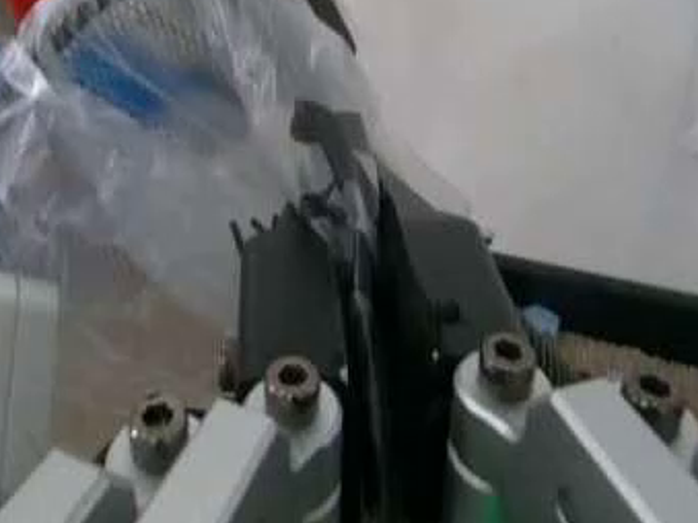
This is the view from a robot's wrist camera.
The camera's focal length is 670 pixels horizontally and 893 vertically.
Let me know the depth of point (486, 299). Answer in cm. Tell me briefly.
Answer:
In camera coordinates, point (486, 299) has a depth of 10.5 centimeters.
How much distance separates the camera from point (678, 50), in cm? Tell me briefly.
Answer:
Point (678, 50) lies at roughly 45.2 centimeters from the camera.
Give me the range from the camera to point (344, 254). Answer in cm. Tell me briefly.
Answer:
In camera coordinates, point (344, 254) has a depth of 11.8 centimeters.
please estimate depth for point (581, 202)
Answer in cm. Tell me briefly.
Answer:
From the lens, point (581, 202) is about 55.0 centimeters away.
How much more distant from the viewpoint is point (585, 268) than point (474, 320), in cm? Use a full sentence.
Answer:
Point (585, 268) sits deeper in the scene than point (474, 320), by 48.0 centimeters.
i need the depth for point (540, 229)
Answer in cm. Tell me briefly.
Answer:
From the lens, point (540, 229) is about 58.6 centimeters away.
